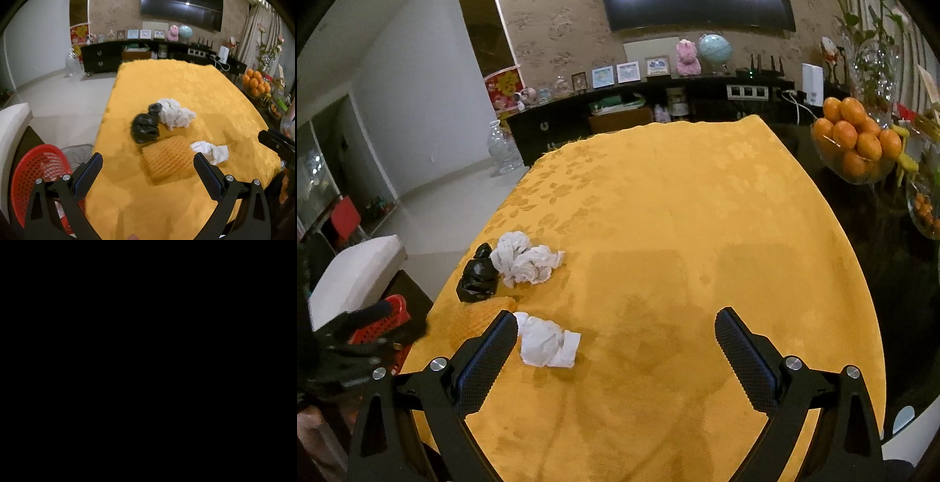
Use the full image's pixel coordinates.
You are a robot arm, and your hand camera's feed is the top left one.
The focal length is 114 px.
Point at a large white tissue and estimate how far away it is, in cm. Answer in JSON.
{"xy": [175, 114], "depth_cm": 20.7}
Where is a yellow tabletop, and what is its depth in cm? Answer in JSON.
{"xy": [194, 88], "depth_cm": 35.3}
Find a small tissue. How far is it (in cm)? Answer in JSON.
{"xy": [212, 151], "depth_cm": 16.2}
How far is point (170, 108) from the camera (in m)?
0.208
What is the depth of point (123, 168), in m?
0.166
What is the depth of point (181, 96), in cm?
31.3
